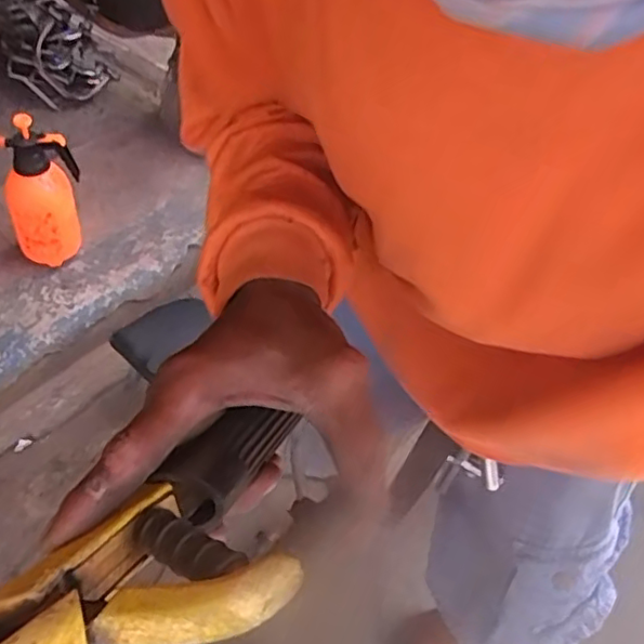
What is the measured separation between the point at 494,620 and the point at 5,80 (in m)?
1.818

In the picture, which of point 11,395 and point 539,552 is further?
point 11,395

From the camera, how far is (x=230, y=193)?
0.390m

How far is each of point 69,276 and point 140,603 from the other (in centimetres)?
130.4

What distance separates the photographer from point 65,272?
139.0cm

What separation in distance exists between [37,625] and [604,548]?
0.576 metres

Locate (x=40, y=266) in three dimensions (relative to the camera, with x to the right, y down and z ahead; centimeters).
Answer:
(-61.5, -12.0, 138.8)

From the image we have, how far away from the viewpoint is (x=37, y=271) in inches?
54.45

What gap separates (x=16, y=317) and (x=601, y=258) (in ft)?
4.231

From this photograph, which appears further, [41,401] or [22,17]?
[22,17]

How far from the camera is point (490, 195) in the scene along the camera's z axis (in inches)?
9.60

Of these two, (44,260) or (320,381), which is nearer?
(320,381)

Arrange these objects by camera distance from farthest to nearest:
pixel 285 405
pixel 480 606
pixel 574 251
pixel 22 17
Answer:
pixel 22 17 → pixel 480 606 → pixel 285 405 → pixel 574 251

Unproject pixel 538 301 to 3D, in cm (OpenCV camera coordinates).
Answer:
(8.4, -0.7, 27.7)

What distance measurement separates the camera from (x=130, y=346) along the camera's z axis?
48.27 inches

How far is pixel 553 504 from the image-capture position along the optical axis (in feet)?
1.972

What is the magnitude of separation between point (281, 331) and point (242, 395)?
35 mm

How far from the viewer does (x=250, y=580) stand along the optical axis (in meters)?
0.202

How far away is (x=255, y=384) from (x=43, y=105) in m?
1.837

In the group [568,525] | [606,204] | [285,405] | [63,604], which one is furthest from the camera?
[568,525]

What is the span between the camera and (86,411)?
1330mm

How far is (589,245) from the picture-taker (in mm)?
236

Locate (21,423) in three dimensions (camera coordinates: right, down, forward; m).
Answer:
(-0.617, 0.208, 1.267)
